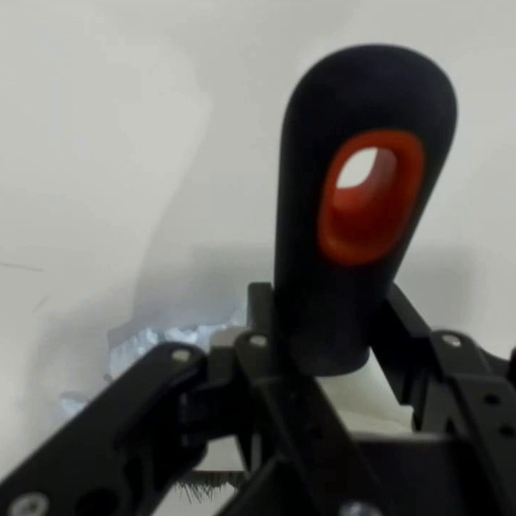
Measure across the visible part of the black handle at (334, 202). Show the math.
Physical span ≈ 3.5 cm
Edges: (279, 181), (412, 233)
Apparent span = √((412 - 279)² + (233 - 181)²) = 143 px
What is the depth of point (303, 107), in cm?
10.5
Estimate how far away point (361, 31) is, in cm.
25.3
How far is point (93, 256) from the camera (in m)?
0.287
